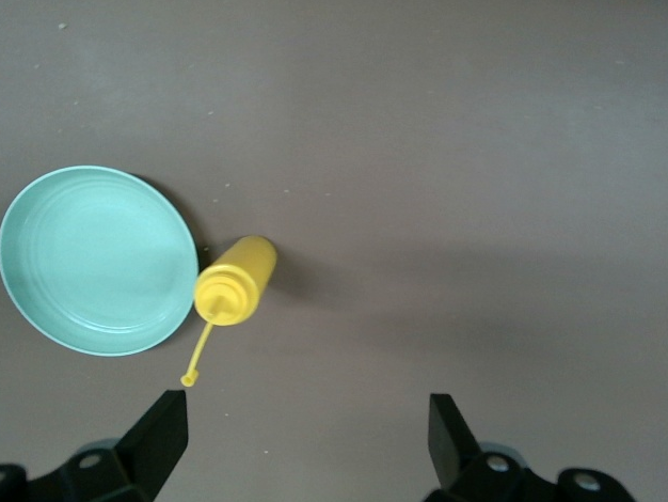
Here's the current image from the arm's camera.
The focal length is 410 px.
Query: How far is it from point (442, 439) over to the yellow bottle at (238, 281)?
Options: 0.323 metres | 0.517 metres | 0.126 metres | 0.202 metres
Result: 0.202 metres
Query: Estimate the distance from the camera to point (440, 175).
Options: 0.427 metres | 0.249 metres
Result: 0.427 metres
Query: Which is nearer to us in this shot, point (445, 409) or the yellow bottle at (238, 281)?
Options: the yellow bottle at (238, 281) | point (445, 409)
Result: point (445, 409)
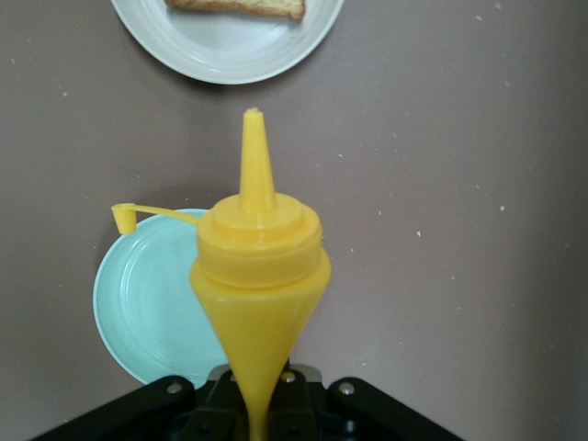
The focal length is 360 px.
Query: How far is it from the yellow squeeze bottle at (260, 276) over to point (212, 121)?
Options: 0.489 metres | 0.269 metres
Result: 0.269 metres
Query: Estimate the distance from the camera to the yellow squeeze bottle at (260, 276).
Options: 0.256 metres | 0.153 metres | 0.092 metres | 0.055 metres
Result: 0.092 metres
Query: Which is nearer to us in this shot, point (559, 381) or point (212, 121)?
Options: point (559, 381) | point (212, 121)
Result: point (212, 121)
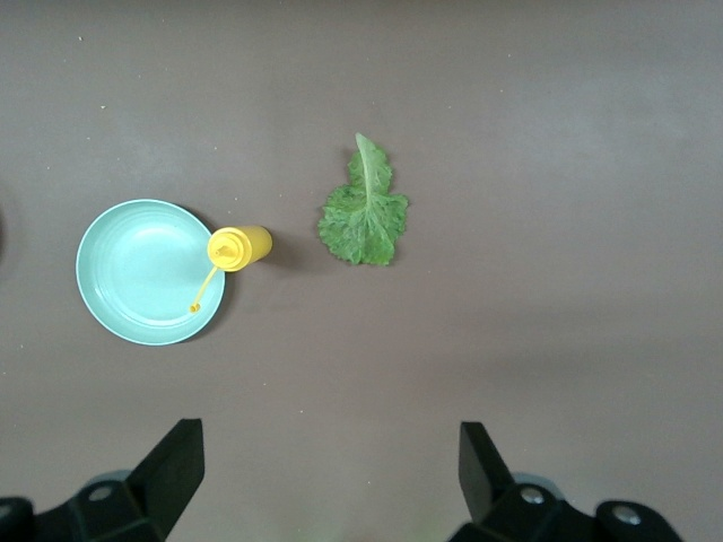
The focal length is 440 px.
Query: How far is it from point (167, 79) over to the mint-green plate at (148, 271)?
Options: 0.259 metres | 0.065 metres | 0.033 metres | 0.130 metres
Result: 0.259 metres
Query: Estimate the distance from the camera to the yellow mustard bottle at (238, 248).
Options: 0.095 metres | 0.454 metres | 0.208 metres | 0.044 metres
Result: 0.454 metres
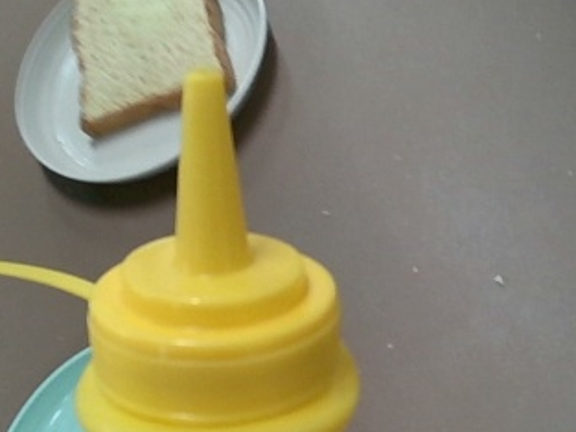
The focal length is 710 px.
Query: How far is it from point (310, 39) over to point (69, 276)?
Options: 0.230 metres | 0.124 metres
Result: 0.230 metres
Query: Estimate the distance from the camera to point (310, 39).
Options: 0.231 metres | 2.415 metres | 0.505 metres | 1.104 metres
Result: 0.505 metres
